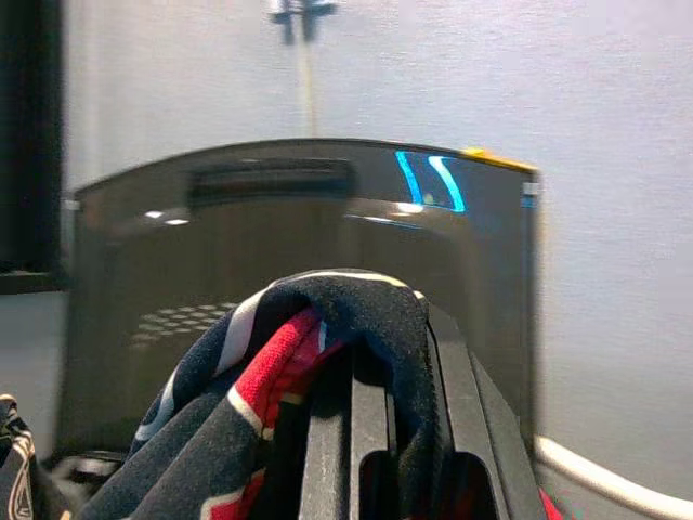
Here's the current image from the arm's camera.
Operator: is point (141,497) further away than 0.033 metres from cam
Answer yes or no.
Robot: Yes
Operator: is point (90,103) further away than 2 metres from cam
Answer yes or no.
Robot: No
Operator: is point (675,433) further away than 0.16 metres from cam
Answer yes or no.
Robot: Yes
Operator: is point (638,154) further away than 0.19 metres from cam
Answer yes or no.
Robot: Yes
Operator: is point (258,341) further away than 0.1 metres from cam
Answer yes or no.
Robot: No
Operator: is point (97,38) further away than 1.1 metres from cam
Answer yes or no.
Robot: No
